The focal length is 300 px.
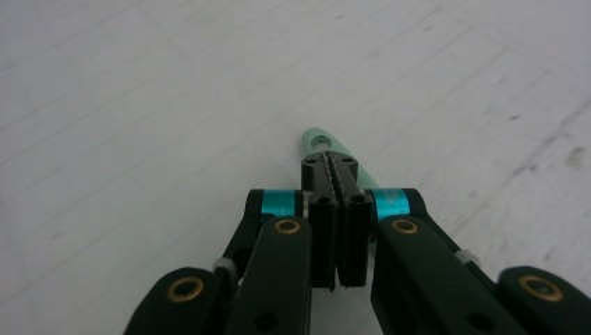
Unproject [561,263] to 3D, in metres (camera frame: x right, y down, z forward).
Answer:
(0.086, 0.031, 0.098)

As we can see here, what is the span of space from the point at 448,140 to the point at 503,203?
3.0 centimetres

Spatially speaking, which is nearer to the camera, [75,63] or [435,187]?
[435,187]

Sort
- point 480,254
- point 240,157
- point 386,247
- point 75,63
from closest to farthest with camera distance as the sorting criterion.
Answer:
point 386,247 → point 480,254 → point 240,157 → point 75,63

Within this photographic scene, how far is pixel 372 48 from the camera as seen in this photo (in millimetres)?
146

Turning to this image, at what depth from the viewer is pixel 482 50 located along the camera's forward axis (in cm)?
14.1

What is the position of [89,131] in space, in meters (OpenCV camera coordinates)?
(-0.091, -0.016, 0.133)

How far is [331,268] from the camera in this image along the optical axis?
0.248 feet

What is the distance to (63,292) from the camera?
103 millimetres

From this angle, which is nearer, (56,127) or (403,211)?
(403,211)

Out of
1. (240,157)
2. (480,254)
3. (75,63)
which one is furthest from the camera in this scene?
(75,63)

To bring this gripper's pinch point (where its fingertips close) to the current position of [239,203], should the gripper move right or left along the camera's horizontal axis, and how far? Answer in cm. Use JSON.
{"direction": "left", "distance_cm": 3.0}

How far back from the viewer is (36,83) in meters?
0.15

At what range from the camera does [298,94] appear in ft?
0.45

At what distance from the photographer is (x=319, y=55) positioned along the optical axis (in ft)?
0.48

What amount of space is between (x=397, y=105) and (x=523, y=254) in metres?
0.07

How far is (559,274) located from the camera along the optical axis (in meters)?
0.10

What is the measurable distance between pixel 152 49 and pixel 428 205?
0.15 m

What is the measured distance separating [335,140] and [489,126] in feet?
0.21

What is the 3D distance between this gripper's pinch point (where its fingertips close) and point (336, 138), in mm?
23

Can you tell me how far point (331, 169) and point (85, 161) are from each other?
0.345 ft

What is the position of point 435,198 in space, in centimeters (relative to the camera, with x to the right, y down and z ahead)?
(5.1, 1.2, 11.0)

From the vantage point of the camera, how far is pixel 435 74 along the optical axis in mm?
136

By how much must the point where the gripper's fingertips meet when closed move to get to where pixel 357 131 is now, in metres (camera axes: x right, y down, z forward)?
(0.017, -0.021, 0.013)

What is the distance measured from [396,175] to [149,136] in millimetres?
104

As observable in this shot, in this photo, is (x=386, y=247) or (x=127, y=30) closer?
(x=386, y=247)

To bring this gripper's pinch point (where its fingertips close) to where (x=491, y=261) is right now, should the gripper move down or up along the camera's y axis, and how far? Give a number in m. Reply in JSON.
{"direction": "down", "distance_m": 0.025}
